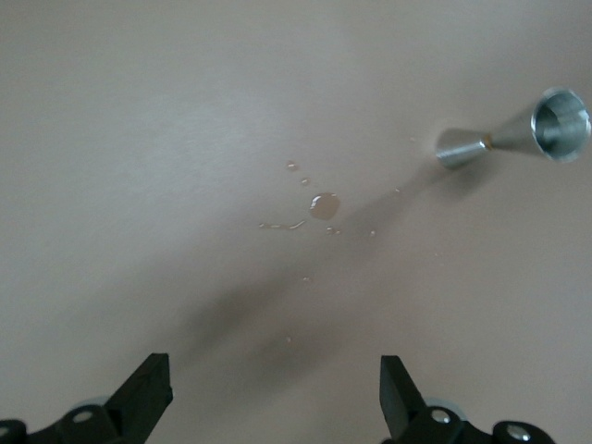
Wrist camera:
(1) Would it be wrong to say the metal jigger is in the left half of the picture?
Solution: Yes
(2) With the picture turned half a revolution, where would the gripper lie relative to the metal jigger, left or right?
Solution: Right
